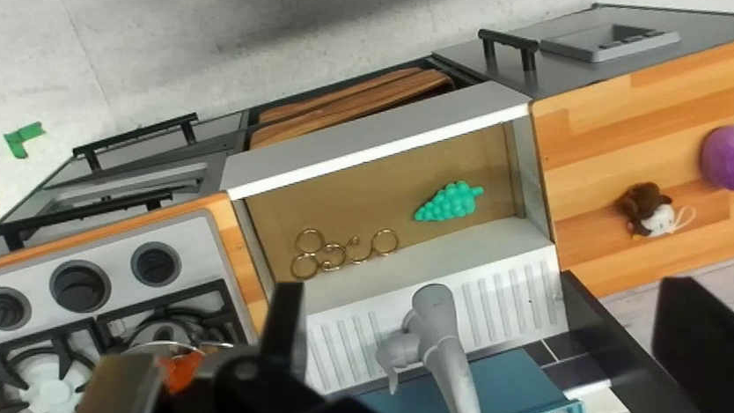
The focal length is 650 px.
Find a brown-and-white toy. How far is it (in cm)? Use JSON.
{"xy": [645, 210], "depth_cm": 66.6}
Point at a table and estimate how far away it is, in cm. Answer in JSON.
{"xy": [605, 131], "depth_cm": 67.5}
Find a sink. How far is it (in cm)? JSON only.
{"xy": [376, 137], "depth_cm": 74.6}
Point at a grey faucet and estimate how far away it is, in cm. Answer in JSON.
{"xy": [436, 335], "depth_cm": 60.7}
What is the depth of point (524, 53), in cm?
83.1
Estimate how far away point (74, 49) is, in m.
1.138
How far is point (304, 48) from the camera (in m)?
1.196
